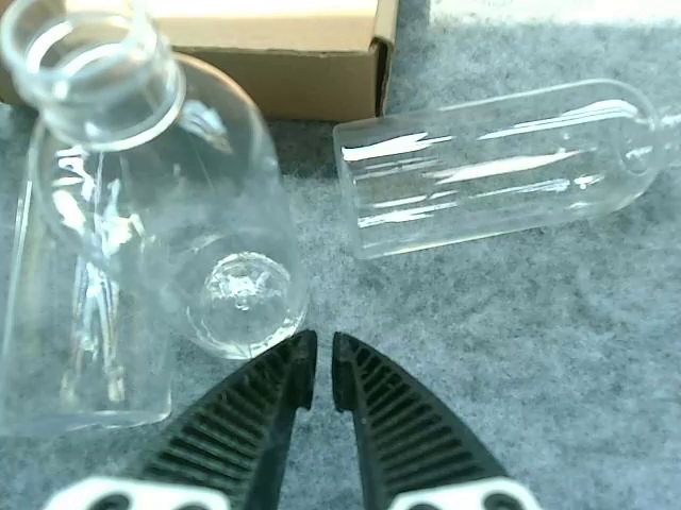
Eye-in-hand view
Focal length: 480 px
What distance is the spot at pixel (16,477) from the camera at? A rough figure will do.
0.15 meters

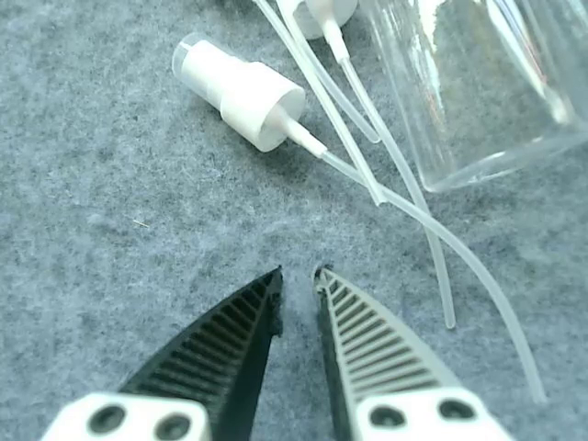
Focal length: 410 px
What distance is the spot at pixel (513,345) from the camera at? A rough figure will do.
0.12 meters

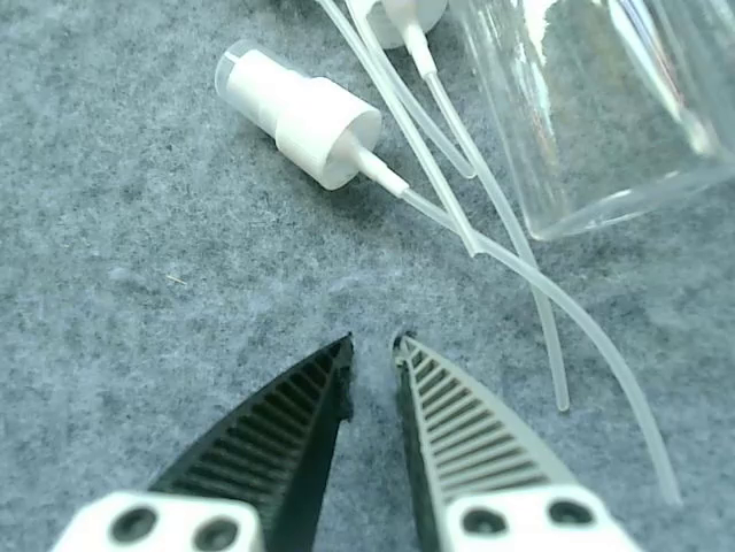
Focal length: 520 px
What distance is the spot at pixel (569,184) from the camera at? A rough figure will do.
0.13 meters

